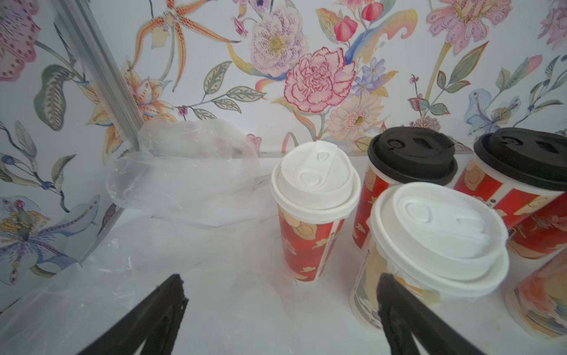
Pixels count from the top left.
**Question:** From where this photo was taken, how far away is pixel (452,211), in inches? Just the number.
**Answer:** 5.9

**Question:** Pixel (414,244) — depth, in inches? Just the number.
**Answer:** 5.3

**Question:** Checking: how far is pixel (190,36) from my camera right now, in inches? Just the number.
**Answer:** 15.4

